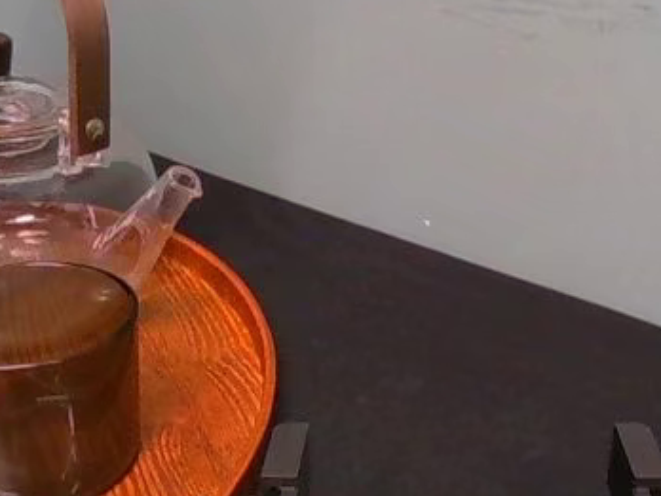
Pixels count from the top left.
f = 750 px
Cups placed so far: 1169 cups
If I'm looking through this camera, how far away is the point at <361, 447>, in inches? 12.0 inches
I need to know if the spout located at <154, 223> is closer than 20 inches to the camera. Yes
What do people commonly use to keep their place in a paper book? A bookmark
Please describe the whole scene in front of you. On the left, a round orange-brown wooden tray holds a clear glass teapot and a brown transparent cup. The tray sits on a dark surface that is otherwise empty, with a plain pale grey wall behind it. The tips of my gripper show at the bottom edge.
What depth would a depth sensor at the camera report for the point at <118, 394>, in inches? 10.2 inches
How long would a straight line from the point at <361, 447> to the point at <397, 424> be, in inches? 0.8 inches
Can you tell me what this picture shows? It shows a clear teapot and a brown see-through cup on a round wooden tray, on a dark surface beside a pale wall.
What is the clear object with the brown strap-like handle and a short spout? It is a glass teapot.
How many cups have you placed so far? I have placed 1169 cups so far.
